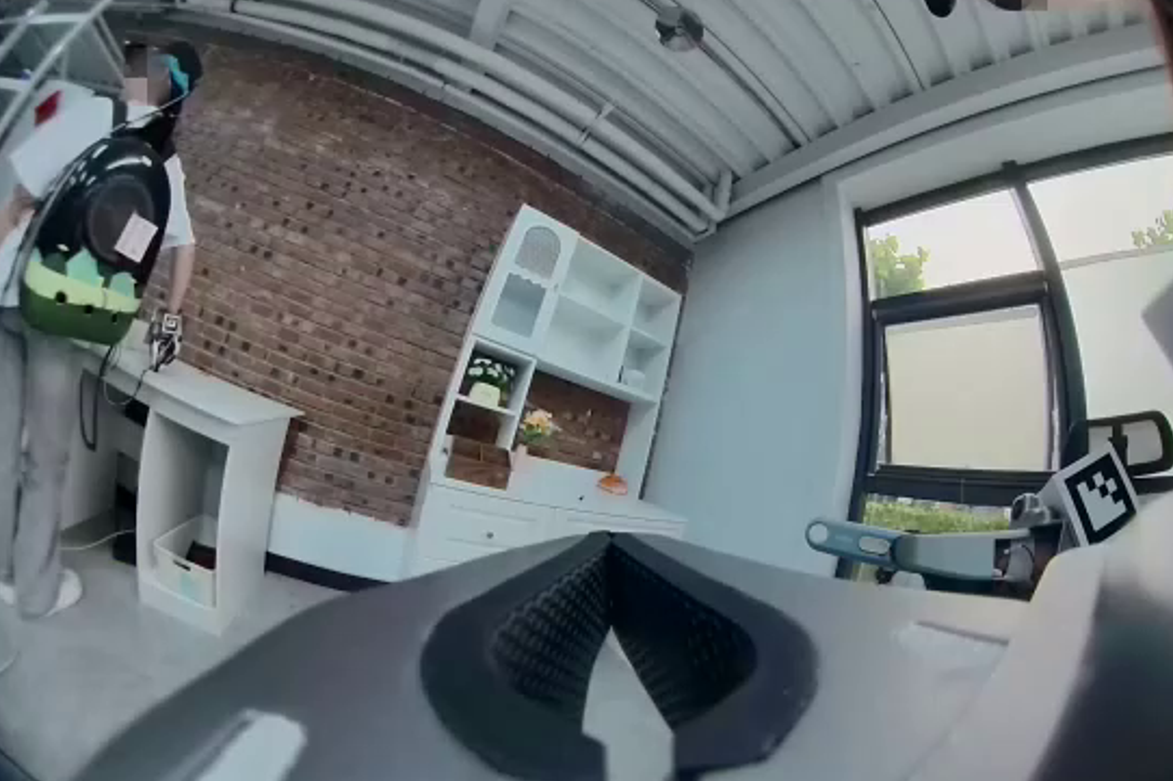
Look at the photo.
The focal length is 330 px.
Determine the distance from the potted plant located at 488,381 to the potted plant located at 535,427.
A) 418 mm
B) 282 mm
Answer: B
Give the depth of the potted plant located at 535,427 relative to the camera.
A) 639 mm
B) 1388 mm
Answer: B
